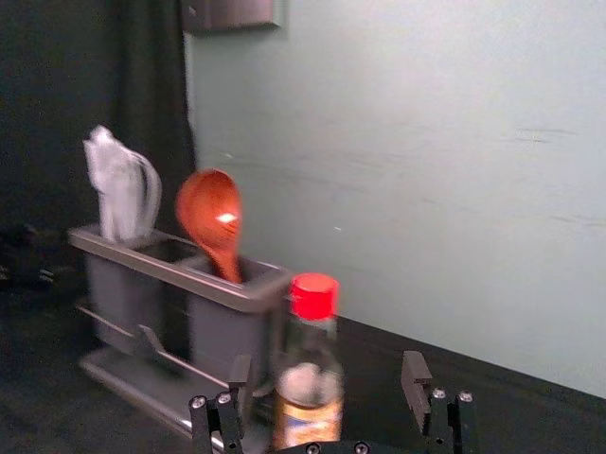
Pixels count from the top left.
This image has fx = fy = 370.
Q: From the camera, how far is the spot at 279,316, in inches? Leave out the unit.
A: 11.0
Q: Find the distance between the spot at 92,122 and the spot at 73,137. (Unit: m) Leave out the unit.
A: 0.054
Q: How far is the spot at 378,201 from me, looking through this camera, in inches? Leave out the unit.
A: 31.3
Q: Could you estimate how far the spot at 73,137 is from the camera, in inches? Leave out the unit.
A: 32.8
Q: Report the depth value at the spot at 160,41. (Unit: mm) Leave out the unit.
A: 891
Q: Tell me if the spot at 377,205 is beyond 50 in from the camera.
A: no
